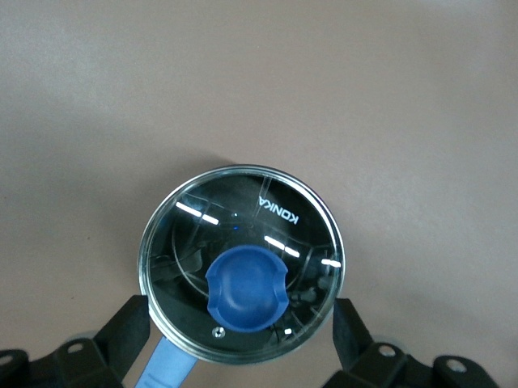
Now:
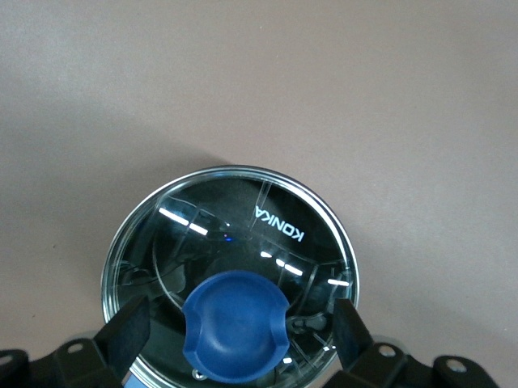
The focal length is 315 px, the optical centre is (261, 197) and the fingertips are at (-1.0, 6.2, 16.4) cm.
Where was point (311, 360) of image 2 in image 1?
[304, 327]
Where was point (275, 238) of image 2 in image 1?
[276, 224]
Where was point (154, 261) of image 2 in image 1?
[173, 248]
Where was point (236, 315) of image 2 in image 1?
[247, 280]
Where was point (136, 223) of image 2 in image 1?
[160, 218]
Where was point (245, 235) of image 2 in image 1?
[250, 224]
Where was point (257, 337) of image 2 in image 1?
[264, 297]
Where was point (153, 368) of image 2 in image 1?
[180, 331]
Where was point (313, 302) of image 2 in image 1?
[308, 280]
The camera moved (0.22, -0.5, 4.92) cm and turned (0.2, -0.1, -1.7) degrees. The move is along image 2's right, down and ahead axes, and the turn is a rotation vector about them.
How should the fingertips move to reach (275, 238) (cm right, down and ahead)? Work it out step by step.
Same point in image 1: (276, 224)
Lens distortion: small, but the point shifts too little to triangulate reliably
Depth ~ 22.7 cm
Right of the camera = (x - centre x) * depth / focal length = (275 - 261) * 22.7 / 315 = 1.0 cm
Down from the camera = (y - centre y) * depth / focal length = (238 - 197) * 22.7 / 315 = 3.0 cm
Offset = (right, down, depth) - fingertips = (1.0, 3.0, 22.7) - (-1.0, 6.2, 16.4) = (2.0, -3.2, 6.3) cm
Between the fingers? no
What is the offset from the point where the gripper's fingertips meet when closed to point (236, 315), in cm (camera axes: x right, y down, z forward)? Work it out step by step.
Same point in image 1: (247, 280)
Lens distortion: small
With the camera's turn undone = (247, 280) rotated by (-0.2, 0.1, 1.7) degrees = (245, 281)
Parallax in y = 281 - 315 = -34 px
Pixels from centre = 281 - 197 = 84 px
Depth = (focal length * move down - pixels from centre * move ahead) / parallax = (315 * (-0.5) - 84 * 4.92) / (-34) = (-157.5 - 413.28) / (-34) = -570.78 / (-34) = 16.8 cm
Right of the camera = (x - centre x) * depth / focal length = (236 - 261) * 16.8 / 315 = -1.3 cm
Down from the camera = (y - centre y) * depth / focal length = (315 - 197) * 16.8 / 315 = 6.3 cm
Offset = (right, down, depth) - fingertips = (-1.3, 6.3, 16.8) - (-1.0, 6.2, 16.4) = (-0.3, 0.1, 0.4) cm
Between the fingers? yes
